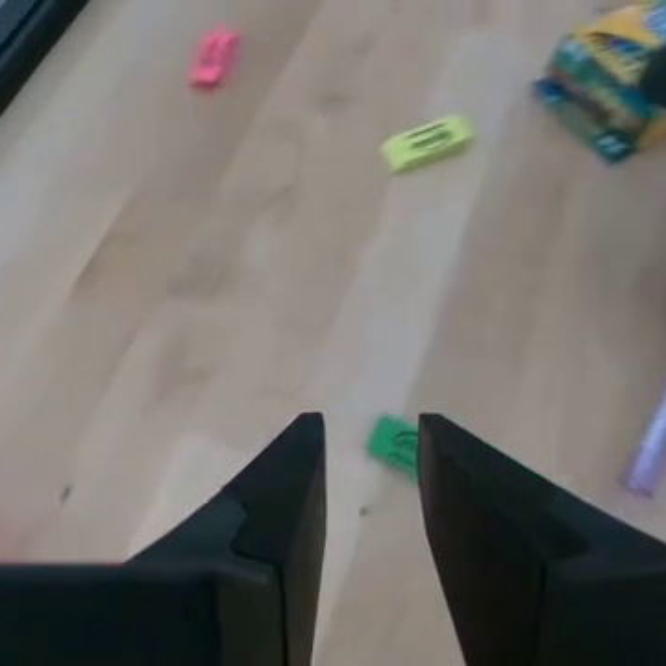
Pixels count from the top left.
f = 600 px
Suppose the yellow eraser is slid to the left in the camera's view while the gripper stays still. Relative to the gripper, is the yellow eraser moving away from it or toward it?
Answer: toward it
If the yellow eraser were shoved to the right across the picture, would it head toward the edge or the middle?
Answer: the edge
